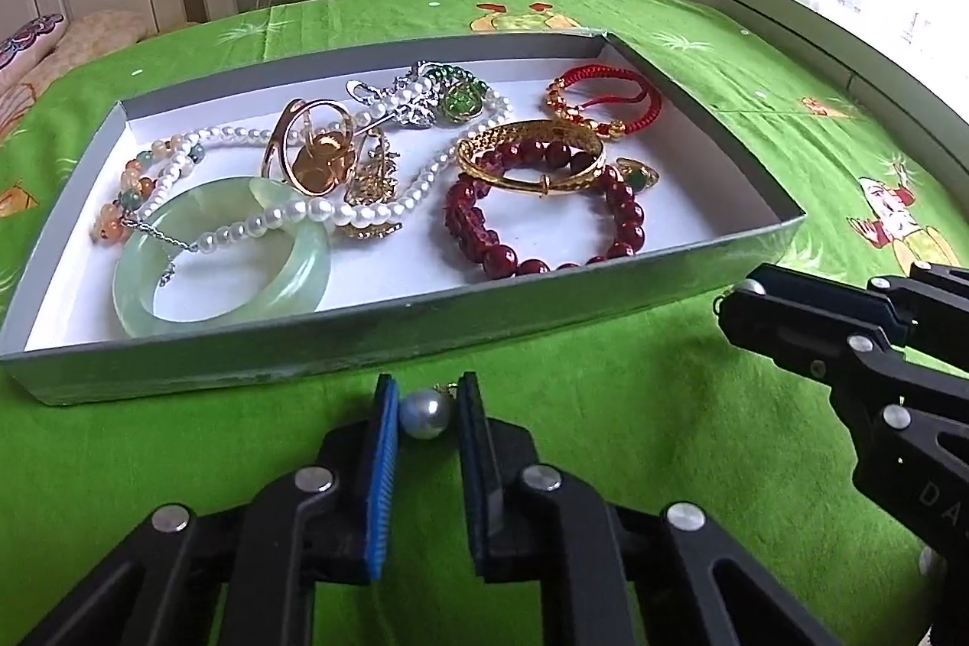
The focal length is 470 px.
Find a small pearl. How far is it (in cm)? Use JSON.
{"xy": [423, 416], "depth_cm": 12.0}
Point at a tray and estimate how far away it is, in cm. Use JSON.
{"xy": [186, 361], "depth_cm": 11.7}
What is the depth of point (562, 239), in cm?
16.9
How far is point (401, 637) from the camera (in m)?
0.088
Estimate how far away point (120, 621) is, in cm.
4.6
